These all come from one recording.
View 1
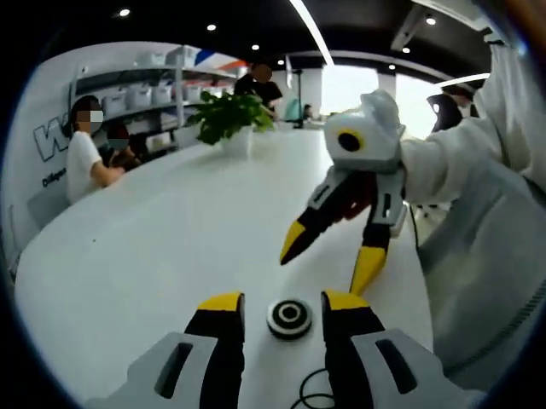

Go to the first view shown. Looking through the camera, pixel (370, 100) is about 138 mm away.
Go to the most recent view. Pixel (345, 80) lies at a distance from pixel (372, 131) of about 5169 mm.
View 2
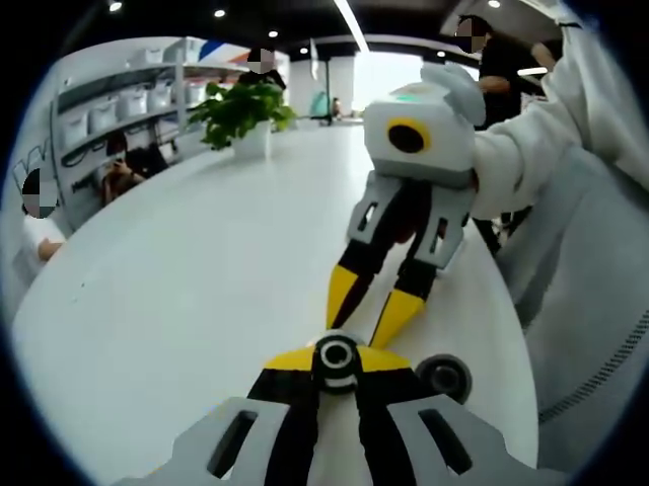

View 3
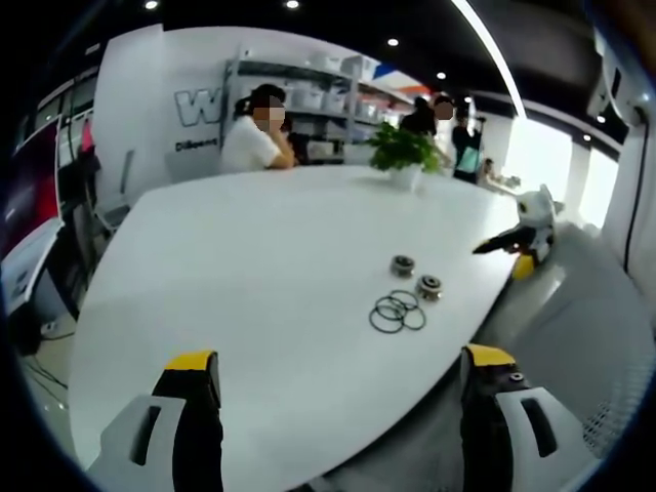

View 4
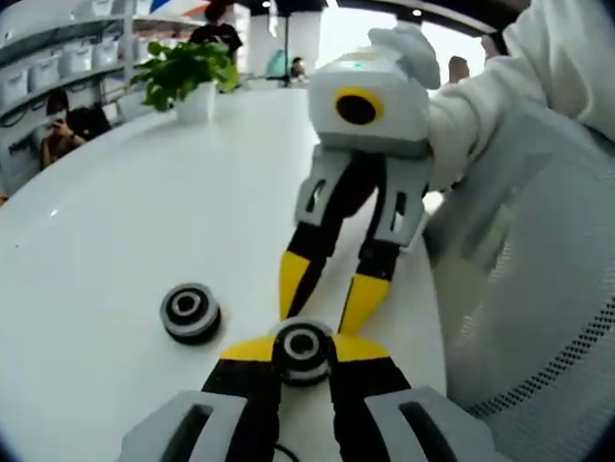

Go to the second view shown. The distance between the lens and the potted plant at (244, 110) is 522 mm.
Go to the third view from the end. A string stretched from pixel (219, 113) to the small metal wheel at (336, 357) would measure 706 mm.
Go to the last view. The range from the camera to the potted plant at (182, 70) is 493 mm.
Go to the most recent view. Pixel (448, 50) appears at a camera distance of 3054 mm.
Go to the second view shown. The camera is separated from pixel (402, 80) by 3486 mm.
